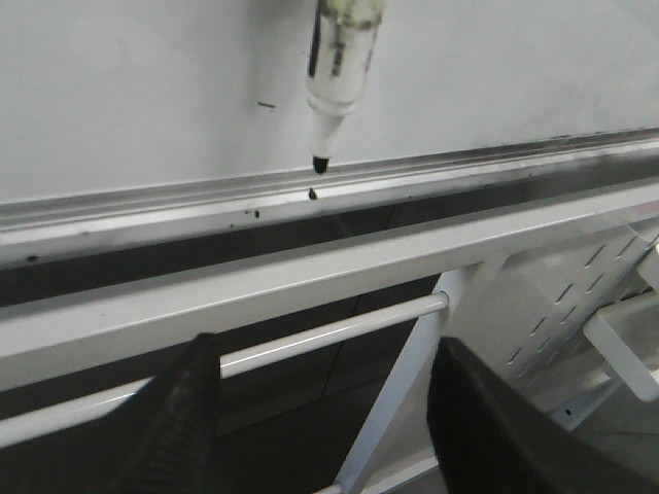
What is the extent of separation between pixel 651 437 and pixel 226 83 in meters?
1.018

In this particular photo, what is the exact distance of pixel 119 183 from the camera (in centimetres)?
14.1

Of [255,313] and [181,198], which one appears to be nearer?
[181,198]

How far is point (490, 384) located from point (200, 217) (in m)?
0.102

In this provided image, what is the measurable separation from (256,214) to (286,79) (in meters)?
0.046

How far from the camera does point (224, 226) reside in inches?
6.57

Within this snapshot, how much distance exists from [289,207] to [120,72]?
70 mm

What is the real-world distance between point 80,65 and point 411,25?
9.0 cm

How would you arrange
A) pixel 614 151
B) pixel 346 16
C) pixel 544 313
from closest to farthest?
pixel 346 16, pixel 614 151, pixel 544 313

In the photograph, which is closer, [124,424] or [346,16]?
[124,424]

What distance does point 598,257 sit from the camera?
1.264 feet

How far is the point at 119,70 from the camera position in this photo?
0.120 meters

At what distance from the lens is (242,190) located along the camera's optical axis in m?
0.162

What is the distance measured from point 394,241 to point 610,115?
0.376ft

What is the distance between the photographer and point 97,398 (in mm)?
210

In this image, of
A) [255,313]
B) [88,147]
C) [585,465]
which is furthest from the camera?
[255,313]

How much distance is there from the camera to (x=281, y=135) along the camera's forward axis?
6.10 inches

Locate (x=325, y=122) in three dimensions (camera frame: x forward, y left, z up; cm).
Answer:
(12.9, 0.1, 2.6)

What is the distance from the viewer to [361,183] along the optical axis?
0.186 m

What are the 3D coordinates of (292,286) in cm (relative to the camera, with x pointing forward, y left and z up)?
(20.7, 1.5, -2.5)

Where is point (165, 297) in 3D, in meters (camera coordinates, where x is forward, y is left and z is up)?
(0.183, 0.059, -0.026)

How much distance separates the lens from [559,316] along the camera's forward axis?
0.440m
